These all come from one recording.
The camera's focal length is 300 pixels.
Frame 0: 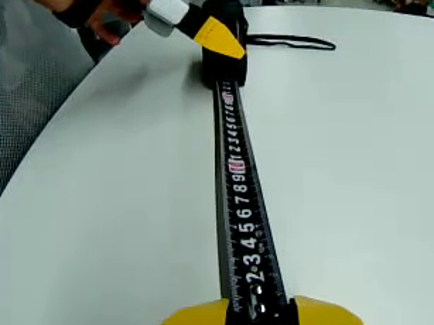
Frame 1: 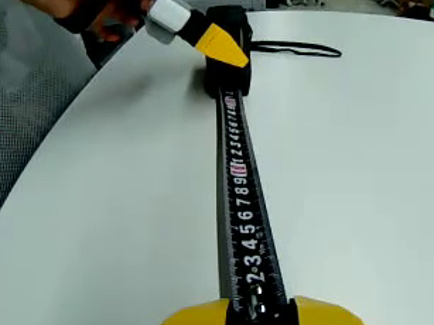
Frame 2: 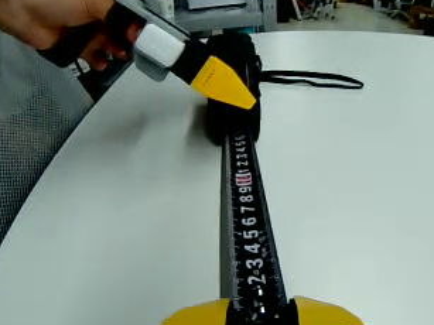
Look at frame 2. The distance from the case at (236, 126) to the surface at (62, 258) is 6.7 in.
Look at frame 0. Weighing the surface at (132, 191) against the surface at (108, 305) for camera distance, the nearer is the surface at (108, 305).
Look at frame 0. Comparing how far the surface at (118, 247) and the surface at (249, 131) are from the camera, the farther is the surface at (249, 131).
